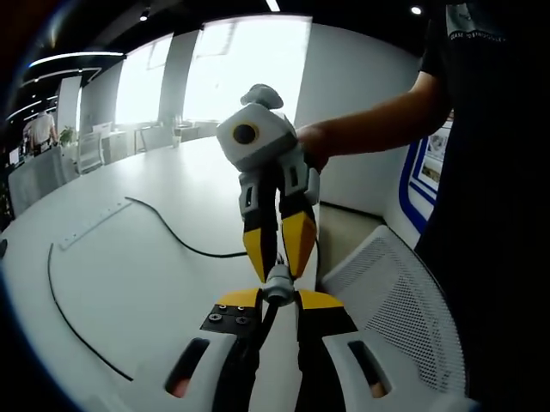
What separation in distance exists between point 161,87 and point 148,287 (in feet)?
12.69

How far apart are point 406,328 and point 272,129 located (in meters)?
0.28

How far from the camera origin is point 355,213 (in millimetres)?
2577

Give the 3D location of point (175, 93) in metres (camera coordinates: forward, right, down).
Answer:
(2.411, -1.850, -2.087)

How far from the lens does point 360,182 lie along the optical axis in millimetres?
2291

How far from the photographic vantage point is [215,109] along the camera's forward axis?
8.140 feet

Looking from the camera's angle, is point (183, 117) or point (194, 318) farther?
point (183, 117)

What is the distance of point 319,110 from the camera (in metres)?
2.13

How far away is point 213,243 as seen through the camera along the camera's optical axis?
382 mm

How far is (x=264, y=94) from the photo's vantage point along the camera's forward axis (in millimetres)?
169

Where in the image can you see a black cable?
(266, 322)

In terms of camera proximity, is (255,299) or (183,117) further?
(183,117)

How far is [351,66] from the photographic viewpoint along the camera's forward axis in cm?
172.4

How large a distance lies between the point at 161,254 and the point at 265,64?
9.082ft

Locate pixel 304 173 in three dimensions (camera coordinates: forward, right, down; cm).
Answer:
(16.4, 2.4, -3.2)

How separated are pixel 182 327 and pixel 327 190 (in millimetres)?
2467

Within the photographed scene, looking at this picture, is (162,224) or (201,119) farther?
(201,119)

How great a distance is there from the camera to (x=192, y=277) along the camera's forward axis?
0.29 meters
